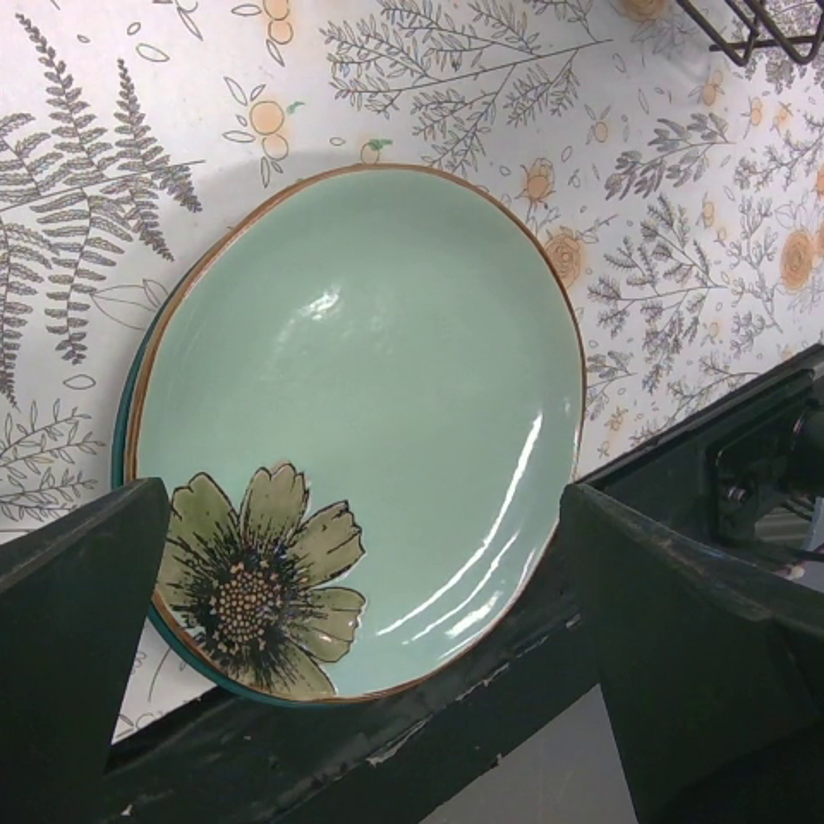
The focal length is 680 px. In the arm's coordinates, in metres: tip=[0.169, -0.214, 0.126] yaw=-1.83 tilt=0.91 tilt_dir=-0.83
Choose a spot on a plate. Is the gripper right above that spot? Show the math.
Plate: pixel (352, 402)
Going straight down, the gripper lands at: (210, 438)
Error right in the picture ≈ 0.057 m
Error up in the picture ≈ 0.008 m
Picture right, in the arm's axes = (cos(yaw), sin(yaw)) = (cos(-1.83), sin(-1.83)) = (-0.256, -0.967)
Picture up, in the arm's axes = (-sin(yaw), cos(yaw)) = (0.967, -0.256)
Move = error right × picture right + error up × picture up = 0.057 × (-0.256, -0.967) + 0.008 × (0.967, -0.256) = (-0.007, -0.057) m
New position = tip + move = (0.169, -0.214) + (-0.007, -0.057) = (0.162, -0.271) m
Distance to move = √((-0.007)² + (-0.057)²) = 0.057 m
Lined up (within 0.02 m)? 0.057 ≥ 0.02, so no
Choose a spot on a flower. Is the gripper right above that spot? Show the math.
Flower: pixel (246, 575)
Going straight down, the gripper lands at: (210, 438)
Error right in the picture ≈ 0.012 m
Error up in the picture ≈ -0.051 m
Picture right, in the arm's axes = (cos(yaw), sin(yaw)) = (cos(-1.83), sin(-1.83)) = (-0.256, -0.967)
Picture up, in the arm's axes = (-sin(yaw), cos(yaw)) = (0.967, -0.256)
Move = error right × picture right + error up × picture up = 0.012 × (-0.256, -0.967) + (-0.051) × (0.967, -0.256) = (-0.052, 0.001) m
New position = tip + move = (0.169, -0.214) + (-0.052, 0.001) = (0.117, -0.213) m
Distance to move = √((-0.052)² + 0.001²) = 0.052 m
Lined up (within 0.02 m)? 0.052 ≥ 0.02, so no
